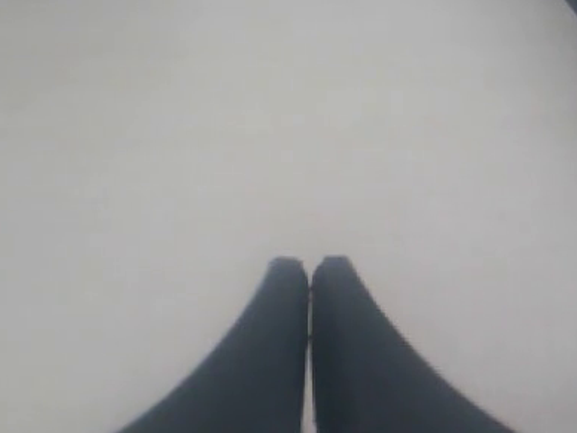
Question: Checking: how far is the spot at (390, 145) from the spot at (136, 159)? Report lengths in centimetres. No need to be exact.
Answer: 15

Question: Does the spot at (390, 145) lie beyond 100 cm of the camera? Write 1 for yes and 0 for no.
Answer: 0

Question: Need depth of the spot at (136, 159) from the camera. Report lengths in centimetres. No need to be exact.
Answer: 45

Question: Is the spot at (347, 302) out past 5 cm from the camera? Write 1 for yes and 0 for no.
Answer: 1

Question: Of the spot at (182, 164) and the spot at (351, 344), which lies nearer to the camera?
Answer: spot at (351, 344)

Question: The spot at (60, 250) is how far from the camera? Report lengths in centimetres. No need to be exact.
Answer: 41

